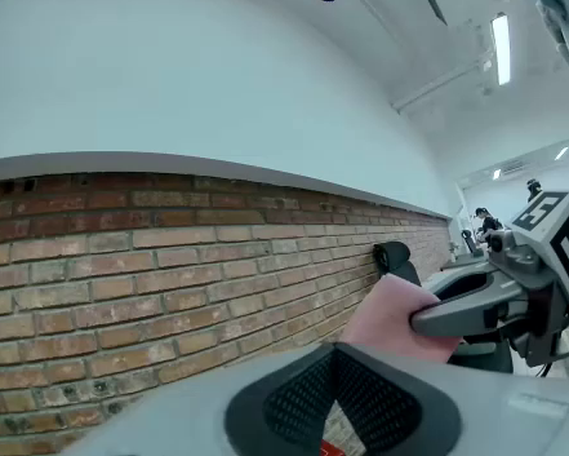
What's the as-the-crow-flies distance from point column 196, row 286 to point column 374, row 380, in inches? I'd say 22.3 in.
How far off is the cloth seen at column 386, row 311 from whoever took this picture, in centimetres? Around 15.3 cm.
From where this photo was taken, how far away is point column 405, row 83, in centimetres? 179.5 cm from the camera.
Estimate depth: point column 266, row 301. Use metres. Close to 0.623 m.
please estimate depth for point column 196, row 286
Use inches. 21.0 in or so.
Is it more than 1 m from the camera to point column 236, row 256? nope
